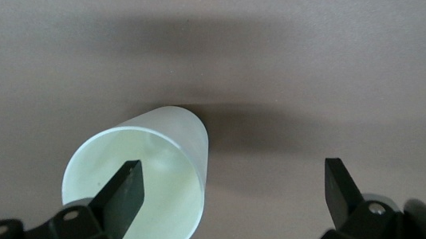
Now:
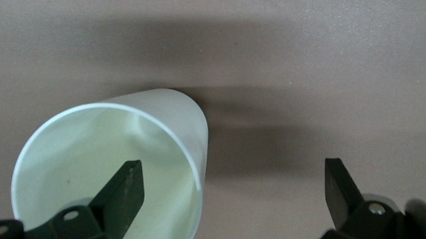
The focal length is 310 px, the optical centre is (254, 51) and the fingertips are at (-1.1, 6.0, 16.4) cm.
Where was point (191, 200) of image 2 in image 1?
[192, 201]
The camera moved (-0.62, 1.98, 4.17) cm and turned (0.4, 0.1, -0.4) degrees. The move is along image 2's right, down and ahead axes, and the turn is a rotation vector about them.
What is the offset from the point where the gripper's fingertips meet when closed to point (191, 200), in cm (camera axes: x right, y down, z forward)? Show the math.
In image 1: (192, 201)
Lens distortion: small
With the camera's turn undone = (192, 201) rotated by (-0.4, -0.1, 0.4) degrees = (190, 203)
Parallax in y = 203 - 200 = 3 px, too small to triangulate
Depth by eye ≈ 15.0 cm
Right of the camera = (x - centre x) × depth / focal length = (191 - 254) × 15.0 / 310 = -3.0 cm
Down from the camera = (y - centre y) × depth / focal length = (200 - 51) × 15.0 / 310 = 7.2 cm
Offset = (right, down, depth) - fingertips = (-3.0, 7.2, 15.0) - (-1.1, 6.0, 16.4) = (-1.9, 1.2, -1.4) cm
Would the fingertips close on that exact spot? maybe
